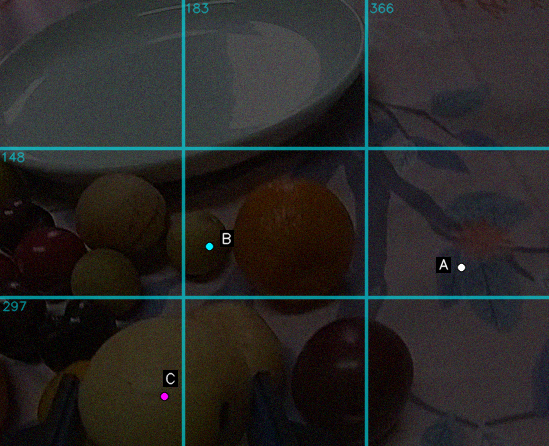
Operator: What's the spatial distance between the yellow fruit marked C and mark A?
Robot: Best guess: 0.149 m.
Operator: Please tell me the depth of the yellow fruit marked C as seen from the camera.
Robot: About 0.090 m from the camera.
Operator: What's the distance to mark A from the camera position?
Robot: 0.201 m or so.
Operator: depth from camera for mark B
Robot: It's roughly 0.206 m from the lens.
